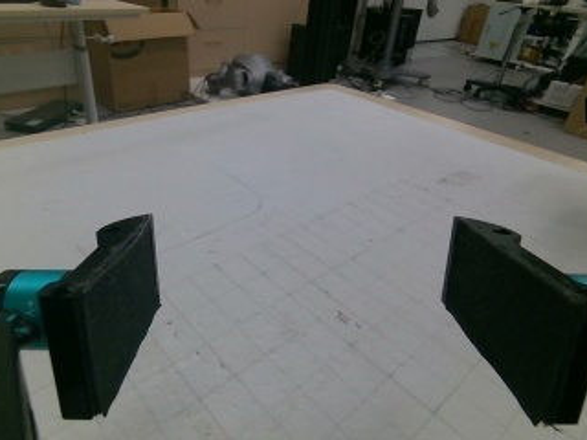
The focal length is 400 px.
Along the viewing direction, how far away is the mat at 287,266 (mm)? approx. 261 mm
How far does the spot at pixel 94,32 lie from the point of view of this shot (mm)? approx. 2030 mm
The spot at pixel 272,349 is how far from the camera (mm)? approx. 204 mm
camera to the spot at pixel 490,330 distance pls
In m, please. approx. 0.087 m
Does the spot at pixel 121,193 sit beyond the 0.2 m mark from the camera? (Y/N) Y
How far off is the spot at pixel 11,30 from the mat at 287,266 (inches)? approx. 95.7 in
